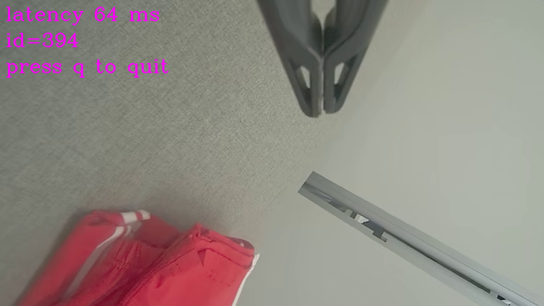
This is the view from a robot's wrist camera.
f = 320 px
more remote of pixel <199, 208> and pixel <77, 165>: pixel <199, 208>
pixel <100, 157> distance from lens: 20.3 centimetres
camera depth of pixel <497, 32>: 82.5 centimetres
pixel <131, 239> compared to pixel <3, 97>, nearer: pixel <3, 97>
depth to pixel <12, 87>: 15.8 centimetres
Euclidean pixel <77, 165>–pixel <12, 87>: 5.2 centimetres
